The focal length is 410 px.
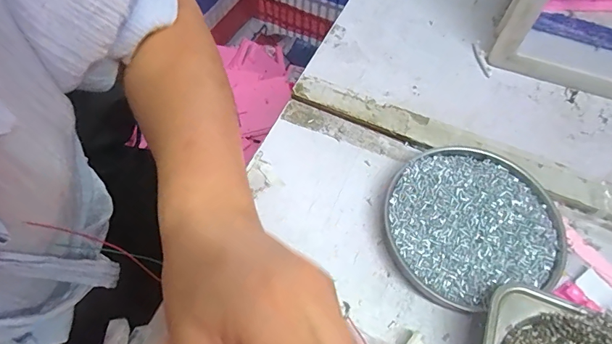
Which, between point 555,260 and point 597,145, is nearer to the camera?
point 555,260

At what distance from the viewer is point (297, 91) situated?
400 mm

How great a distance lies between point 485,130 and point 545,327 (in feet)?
0.602

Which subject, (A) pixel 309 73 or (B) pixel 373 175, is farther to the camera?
(A) pixel 309 73

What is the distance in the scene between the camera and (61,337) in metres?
0.309

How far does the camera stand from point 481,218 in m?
0.324

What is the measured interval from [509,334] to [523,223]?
93 mm

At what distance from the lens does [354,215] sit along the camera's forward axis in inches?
13.53

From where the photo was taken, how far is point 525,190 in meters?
0.336

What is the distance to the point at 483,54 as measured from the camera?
0.432 m

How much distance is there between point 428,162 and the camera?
344 mm

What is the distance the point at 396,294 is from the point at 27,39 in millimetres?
296

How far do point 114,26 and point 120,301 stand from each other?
0.267 m

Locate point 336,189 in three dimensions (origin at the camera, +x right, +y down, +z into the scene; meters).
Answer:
(0.027, 0.016, 0.358)

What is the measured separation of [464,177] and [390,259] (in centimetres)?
9.3

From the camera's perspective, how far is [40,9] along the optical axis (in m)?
0.225

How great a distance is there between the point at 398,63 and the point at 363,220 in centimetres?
18.4

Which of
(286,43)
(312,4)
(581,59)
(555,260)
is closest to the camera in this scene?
(555,260)

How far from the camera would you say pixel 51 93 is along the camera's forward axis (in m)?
0.263

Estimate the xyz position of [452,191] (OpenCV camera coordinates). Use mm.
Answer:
(119, 16, 334)

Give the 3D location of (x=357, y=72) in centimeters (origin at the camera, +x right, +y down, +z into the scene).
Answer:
(5.3, -10.2, 41.9)

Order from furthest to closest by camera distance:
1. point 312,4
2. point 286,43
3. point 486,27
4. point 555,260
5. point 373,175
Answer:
point 286,43, point 312,4, point 486,27, point 373,175, point 555,260
